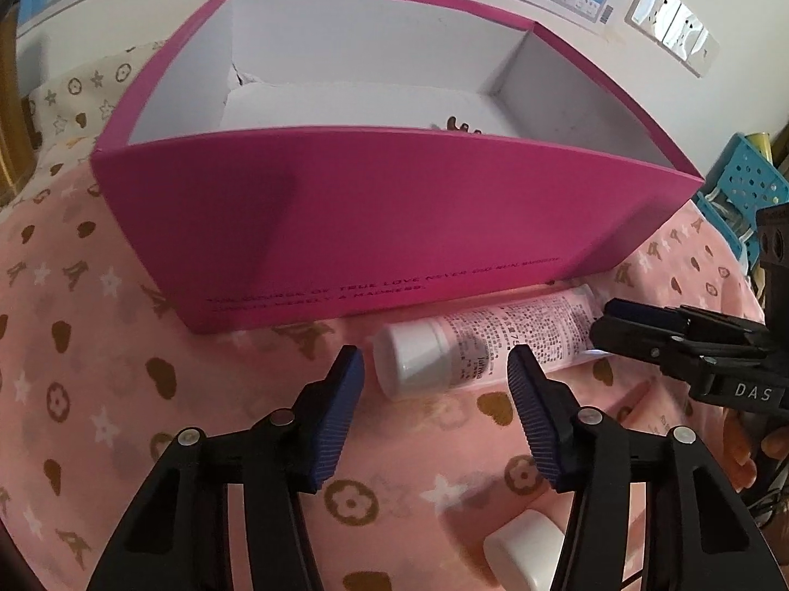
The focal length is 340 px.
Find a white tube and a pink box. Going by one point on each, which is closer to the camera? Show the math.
White tube: pixel (428, 356), depth: about 12.4 cm
Pink box: pixel (279, 169), depth: about 7.3 cm
Compare the depths: 7.3 < 12.4
Closer to the camera: pink box
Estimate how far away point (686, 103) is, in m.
0.44
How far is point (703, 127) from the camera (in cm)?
50.7
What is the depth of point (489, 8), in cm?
24.5
